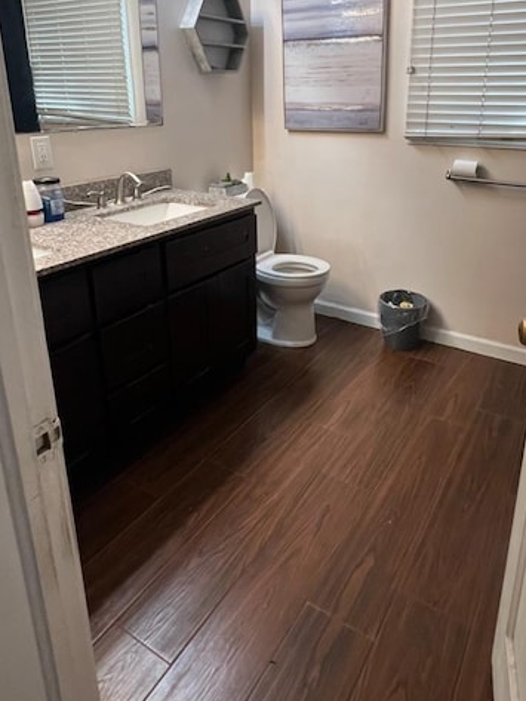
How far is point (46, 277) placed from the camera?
1.47m

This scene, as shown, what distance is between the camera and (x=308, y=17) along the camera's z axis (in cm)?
229

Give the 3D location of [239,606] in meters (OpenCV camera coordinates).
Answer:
(-0.05, 0.66, 1.56)

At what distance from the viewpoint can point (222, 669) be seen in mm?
1434

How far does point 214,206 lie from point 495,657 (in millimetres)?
1731

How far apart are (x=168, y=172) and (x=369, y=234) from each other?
1.15 m

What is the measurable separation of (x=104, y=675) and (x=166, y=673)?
0.49 feet

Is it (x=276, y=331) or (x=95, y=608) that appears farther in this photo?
(x=276, y=331)

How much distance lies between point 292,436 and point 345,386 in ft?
1.45

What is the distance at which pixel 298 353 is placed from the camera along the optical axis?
271 cm

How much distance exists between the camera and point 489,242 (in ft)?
7.72

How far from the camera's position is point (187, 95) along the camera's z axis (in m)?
2.30

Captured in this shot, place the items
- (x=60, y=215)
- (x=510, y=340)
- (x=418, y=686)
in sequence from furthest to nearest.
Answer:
(x=510, y=340)
(x=60, y=215)
(x=418, y=686)

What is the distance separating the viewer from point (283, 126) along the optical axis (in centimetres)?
267

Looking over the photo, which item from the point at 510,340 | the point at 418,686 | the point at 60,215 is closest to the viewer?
the point at 418,686

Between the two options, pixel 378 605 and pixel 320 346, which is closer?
pixel 378 605

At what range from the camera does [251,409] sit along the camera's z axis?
230 cm

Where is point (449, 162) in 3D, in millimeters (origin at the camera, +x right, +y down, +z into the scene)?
(950, -960, 2293)

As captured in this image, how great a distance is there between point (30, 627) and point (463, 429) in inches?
69.9

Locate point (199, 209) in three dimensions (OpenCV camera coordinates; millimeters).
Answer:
(-270, -628, 2079)

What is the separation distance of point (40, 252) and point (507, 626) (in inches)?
62.7

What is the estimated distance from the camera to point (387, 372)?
253cm
